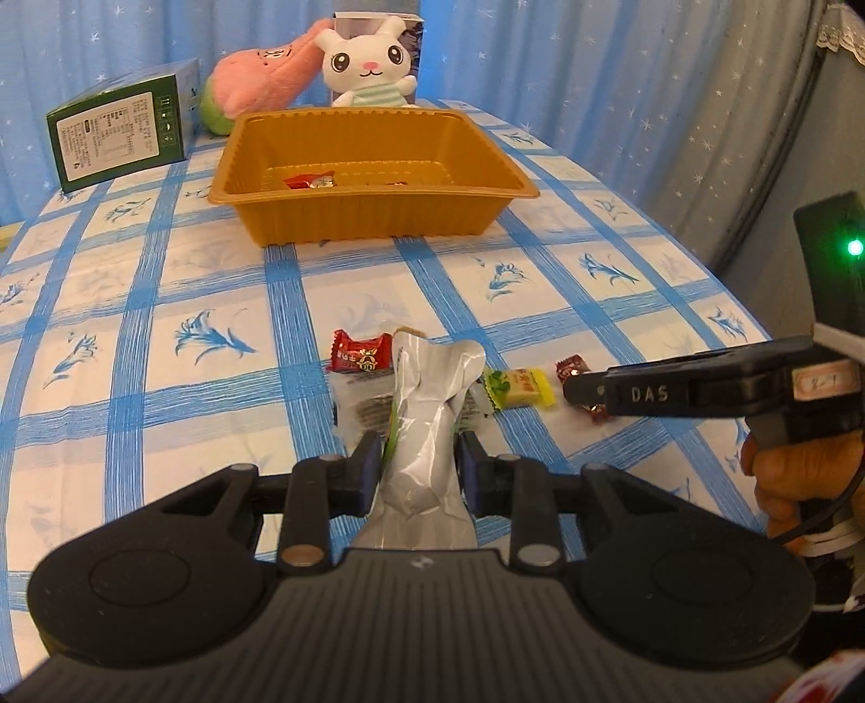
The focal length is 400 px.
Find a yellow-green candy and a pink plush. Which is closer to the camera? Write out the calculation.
Yellow-green candy: pixel (519, 387), depth: about 24.4 cm
Pink plush: pixel (259, 71), depth: about 46.2 cm
Compare the depths: 24.4 < 46.2
Answer: yellow-green candy
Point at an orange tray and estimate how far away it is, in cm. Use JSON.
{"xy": [372, 217], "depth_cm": 32.5}
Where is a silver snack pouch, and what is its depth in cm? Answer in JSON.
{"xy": [426, 422], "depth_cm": 15.2}
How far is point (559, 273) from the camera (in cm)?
35.5
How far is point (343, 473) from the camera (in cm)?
9.8
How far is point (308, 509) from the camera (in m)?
0.074
